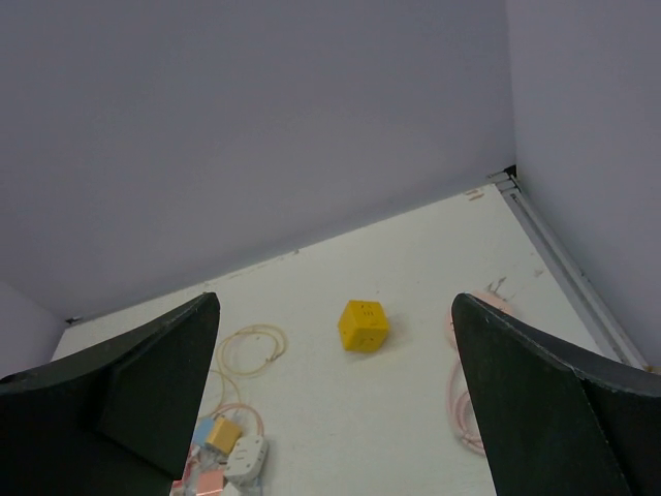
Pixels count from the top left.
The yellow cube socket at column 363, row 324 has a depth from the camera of 0.63 m.
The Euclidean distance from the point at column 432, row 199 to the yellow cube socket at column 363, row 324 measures 0.38 m.
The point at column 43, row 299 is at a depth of 1.01 m.
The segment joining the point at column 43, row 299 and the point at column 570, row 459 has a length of 1.23 m.
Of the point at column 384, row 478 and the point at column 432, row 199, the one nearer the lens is the point at column 384, row 478.
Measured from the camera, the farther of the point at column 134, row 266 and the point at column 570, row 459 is the point at column 134, row 266.
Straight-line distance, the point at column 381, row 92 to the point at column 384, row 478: 0.62 m.
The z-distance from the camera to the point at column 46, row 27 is 0.61 m.
